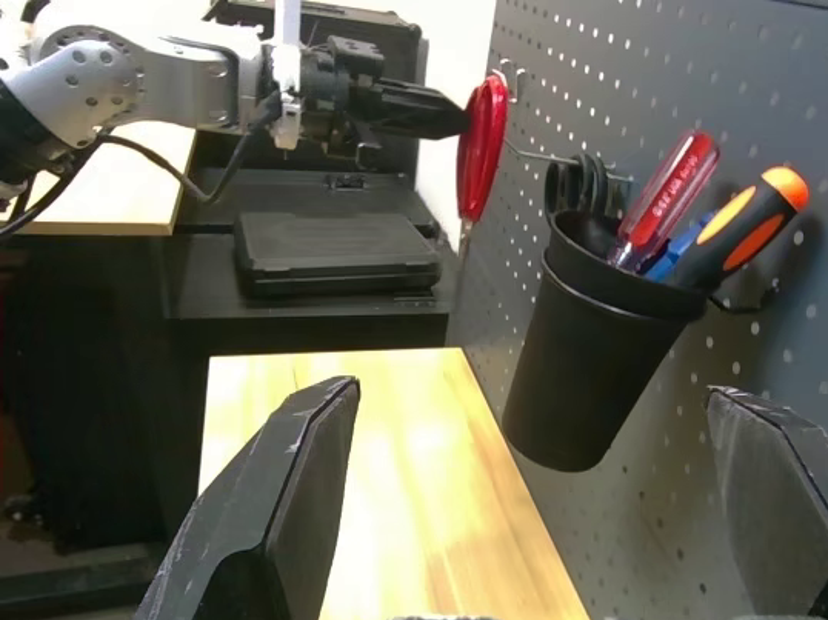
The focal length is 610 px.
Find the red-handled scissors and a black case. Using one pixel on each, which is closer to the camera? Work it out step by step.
Red-handled scissors: pixel (480, 145), depth ≈ 35.7 cm
Black case: pixel (293, 254), depth ≈ 101.8 cm
Compare the depths: 35.7 < 101.8
Closer to the camera: red-handled scissors
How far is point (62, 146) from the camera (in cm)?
32.6
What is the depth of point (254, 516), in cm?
8.0
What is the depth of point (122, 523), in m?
1.105
